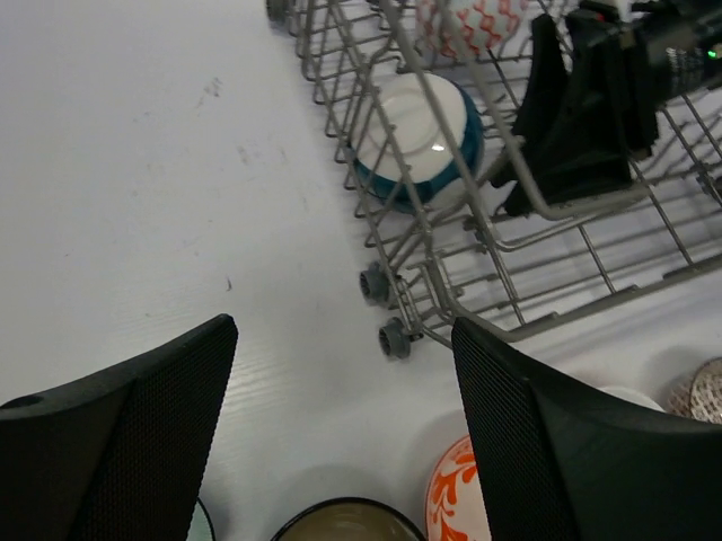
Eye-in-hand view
Straight-line distance, the spot at pixel (575,372) to the red-patterned bowl at pixel (468,23): 14.1 inches.
Seen from the camera, of the spot at pixel (575,372) and the spot at pixel (40,511) the further one is the spot at pixel (575,372).
Between the spot at pixel (202,417) and the red-patterned bowl at pixel (468,23), the object deeper in the scene is the red-patterned bowl at pixel (468,23).
The z-distance from the camera to the spot at pixel (507,386) is 3.8 inches.
The spot at pixel (507,386) and the spot at pixel (20,113) are 19.5 inches apart.
